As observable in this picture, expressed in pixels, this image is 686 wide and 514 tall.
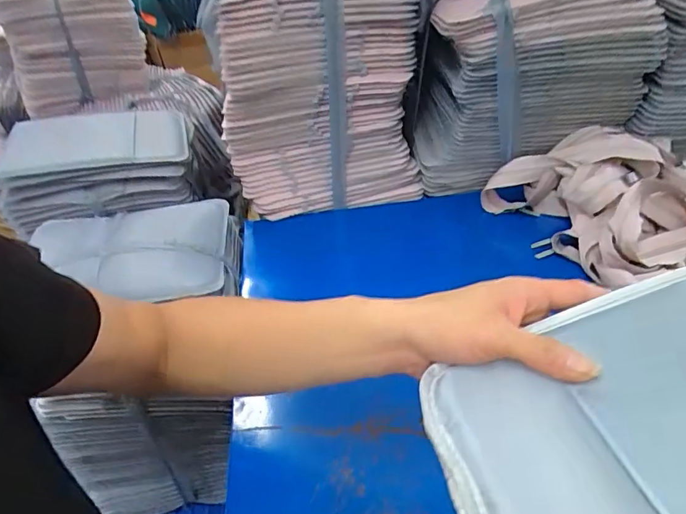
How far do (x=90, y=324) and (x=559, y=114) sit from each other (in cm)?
72.4

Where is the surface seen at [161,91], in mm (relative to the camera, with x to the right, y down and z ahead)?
(-438, -401, 1117)

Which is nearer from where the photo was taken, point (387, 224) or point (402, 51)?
point (402, 51)

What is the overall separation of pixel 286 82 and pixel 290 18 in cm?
8.5

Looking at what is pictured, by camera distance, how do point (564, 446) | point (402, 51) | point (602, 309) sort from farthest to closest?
1. point (402, 51)
2. point (602, 309)
3. point (564, 446)

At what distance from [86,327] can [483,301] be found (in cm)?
26.9

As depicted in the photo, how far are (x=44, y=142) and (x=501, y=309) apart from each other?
86.8cm

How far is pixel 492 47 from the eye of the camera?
655 mm

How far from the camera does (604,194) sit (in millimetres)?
613

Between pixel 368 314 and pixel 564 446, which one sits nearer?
pixel 564 446

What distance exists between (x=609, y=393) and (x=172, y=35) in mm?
2377

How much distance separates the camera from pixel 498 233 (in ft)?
2.542

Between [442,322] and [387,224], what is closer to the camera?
[442,322]

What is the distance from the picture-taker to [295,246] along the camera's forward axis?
0.816 meters

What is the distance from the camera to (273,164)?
2.498 ft

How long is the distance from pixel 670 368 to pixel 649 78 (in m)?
0.619

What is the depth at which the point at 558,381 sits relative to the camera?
0.292 metres

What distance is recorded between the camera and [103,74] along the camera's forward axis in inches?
44.69

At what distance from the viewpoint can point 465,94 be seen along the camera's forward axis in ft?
2.325

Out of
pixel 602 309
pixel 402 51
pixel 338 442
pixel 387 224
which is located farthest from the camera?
pixel 387 224

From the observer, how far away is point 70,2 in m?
1.105

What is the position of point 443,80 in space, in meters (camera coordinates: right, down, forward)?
(0.161, -0.284, 0.745)

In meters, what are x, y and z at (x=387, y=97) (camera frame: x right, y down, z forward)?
(0.068, -0.244, 0.711)
